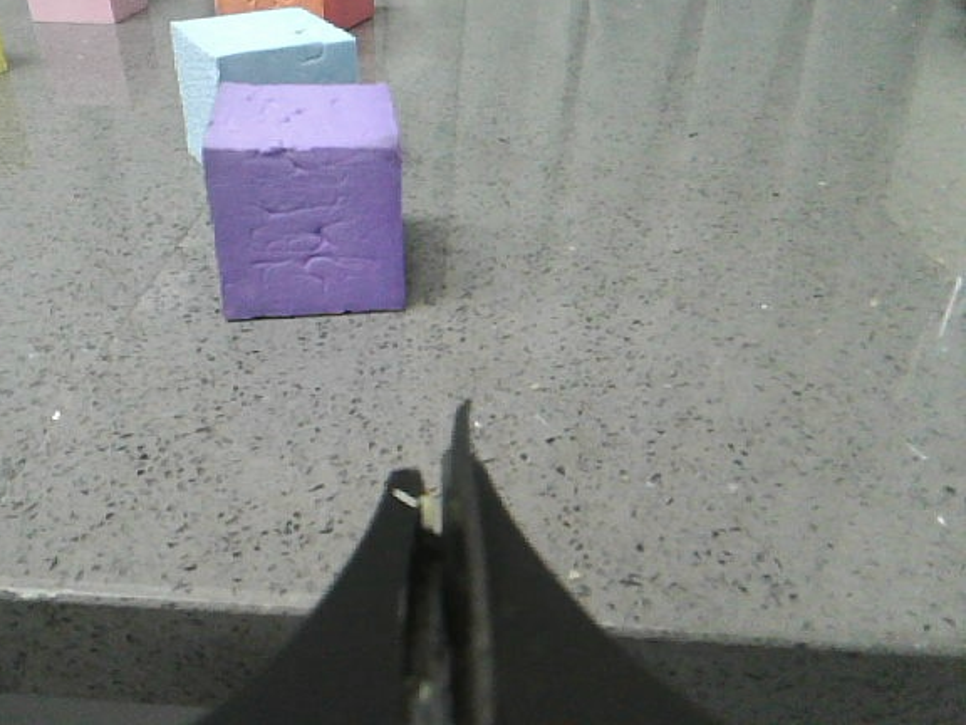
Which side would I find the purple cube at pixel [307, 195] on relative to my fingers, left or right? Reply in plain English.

In this image, the purple cube at pixel [307, 195] sits on the gripper's left.

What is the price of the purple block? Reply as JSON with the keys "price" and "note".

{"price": null, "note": "The price can't be told from the photo."}

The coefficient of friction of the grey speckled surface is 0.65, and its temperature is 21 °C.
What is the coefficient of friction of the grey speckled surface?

The coefficient of friction of the grey speckled surface is 0.65.

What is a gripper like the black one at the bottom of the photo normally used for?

It is normally used to grasp, hold and move objects.

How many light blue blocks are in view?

One light blue block

